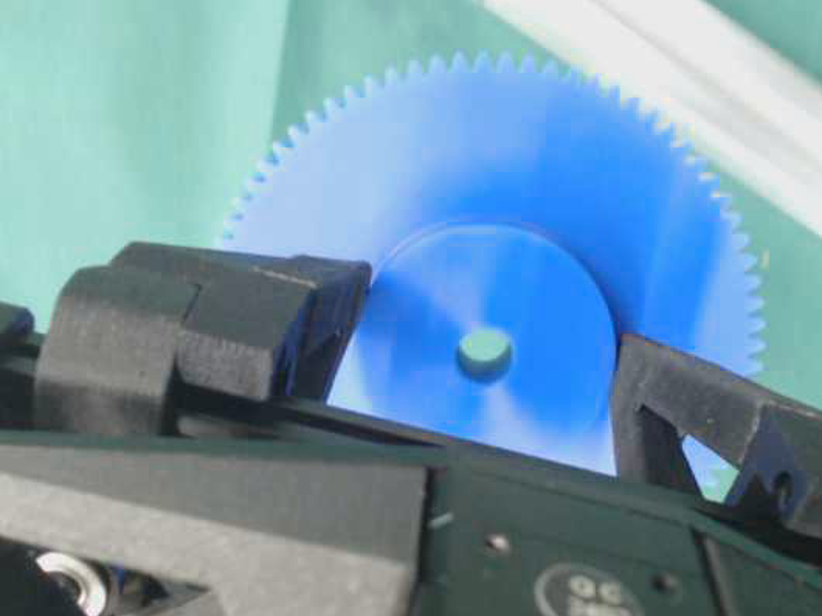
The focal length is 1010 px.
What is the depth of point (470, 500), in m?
0.10
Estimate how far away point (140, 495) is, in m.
0.09
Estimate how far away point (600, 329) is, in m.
0.18
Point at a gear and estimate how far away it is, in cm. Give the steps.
Location: (532, 222)
Opposite edges: (377, 82), (607, 415)
Span in pixels = √((607 - 377)² + (415 - 82)²) = 405 px
Physical span ≈ 7.1 cm
Depth = focal length × physical span / span in pixels = 1010 × 7.1 / 405 = 17.7 cm
